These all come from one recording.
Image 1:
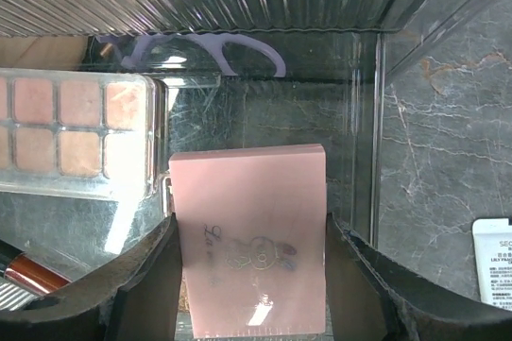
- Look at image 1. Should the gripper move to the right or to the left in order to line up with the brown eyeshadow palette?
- Left
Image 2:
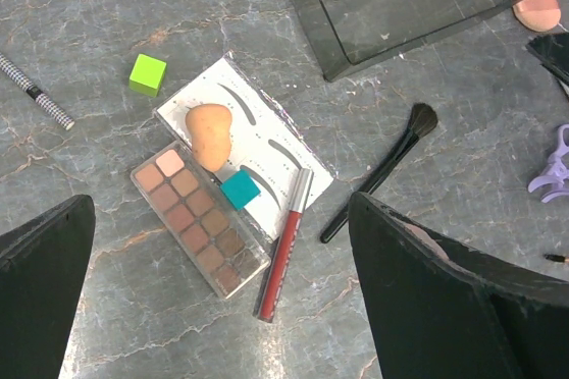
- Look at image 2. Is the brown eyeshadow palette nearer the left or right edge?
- Left
